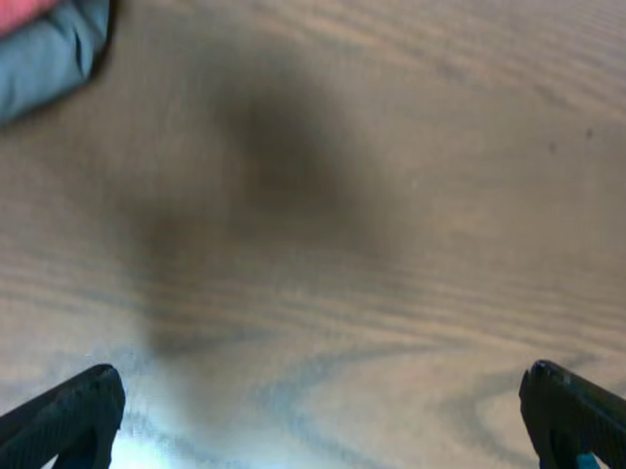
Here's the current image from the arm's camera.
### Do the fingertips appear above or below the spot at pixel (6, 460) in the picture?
above

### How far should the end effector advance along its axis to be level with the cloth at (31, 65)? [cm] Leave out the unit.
12.5

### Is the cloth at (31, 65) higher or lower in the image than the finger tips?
higher

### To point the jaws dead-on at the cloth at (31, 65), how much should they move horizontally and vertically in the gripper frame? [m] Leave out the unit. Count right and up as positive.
-0.127, 0.058

